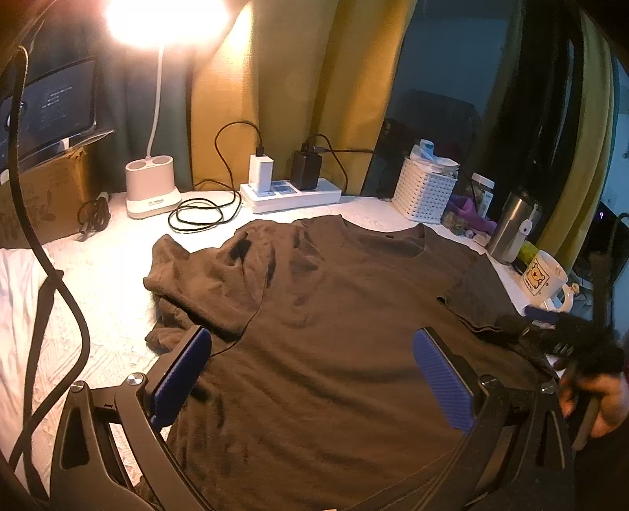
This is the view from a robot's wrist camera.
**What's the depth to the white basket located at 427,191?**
43.3 cm

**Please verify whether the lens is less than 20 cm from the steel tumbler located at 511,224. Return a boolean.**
False

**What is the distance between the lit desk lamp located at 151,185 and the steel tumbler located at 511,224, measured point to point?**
68.2 cm

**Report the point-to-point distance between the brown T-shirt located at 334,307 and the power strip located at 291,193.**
23.6 cm

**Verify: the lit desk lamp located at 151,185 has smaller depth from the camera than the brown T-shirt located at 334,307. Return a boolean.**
False

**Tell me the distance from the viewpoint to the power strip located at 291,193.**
41.3 cm

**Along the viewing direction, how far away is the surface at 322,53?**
30.5 cm

